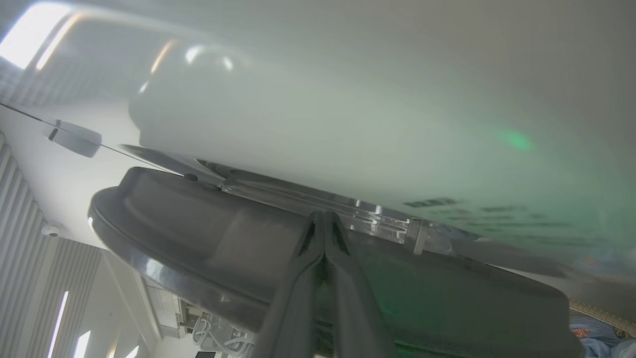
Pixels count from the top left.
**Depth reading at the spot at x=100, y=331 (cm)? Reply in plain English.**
About 213 centimetres from the camera.

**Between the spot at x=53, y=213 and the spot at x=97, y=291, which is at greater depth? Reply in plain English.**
The spot at x=97, y=291 is deeper.

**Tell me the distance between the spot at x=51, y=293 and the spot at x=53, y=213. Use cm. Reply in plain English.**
The distance is about 76 centimetres.

